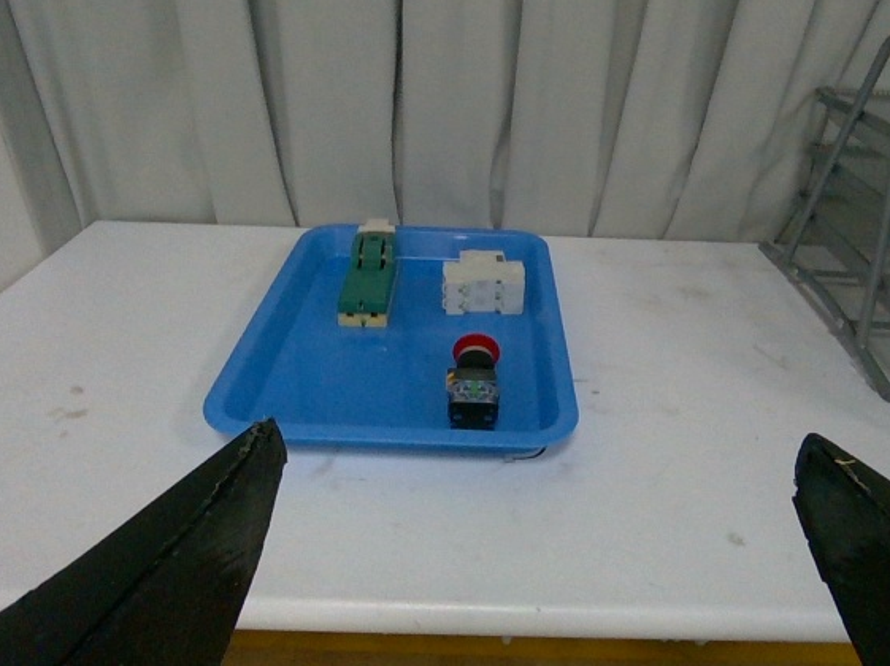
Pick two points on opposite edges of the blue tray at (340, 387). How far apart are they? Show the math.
Actual size ≈ 26.1 cm
Edge pixels: (244, 331), (565, 344)
Apparent size = √((565 - 244)² + (344 - 331)²) = 321 px
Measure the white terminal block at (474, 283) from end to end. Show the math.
Actual size ≈ 7.3 cm
Edge pixels: (445, 283), (524, 283)
Apparent size = 524 - 445 = 79 px
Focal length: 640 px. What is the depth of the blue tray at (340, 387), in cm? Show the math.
Distance = focal length × actual size / apparent size = 640 × 26.1 / 321 = 52.0 cm
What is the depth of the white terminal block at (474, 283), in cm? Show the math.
Distance = focal length × actual size / apparent size = 640 × 7.3 / 79 = 59.1 cm
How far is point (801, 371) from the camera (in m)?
0.544
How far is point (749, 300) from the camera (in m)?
0.643
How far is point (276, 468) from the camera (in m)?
0.099
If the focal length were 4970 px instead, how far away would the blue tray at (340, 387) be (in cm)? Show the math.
Distance = focal length × actual size / apparent size = 4970 × 26.1 / 321 = 404.1 cm
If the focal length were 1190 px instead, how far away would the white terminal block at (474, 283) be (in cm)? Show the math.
Distance = focal length × actual size / apparent size = 1190 × 7.3 / 79 = 110.0 cm
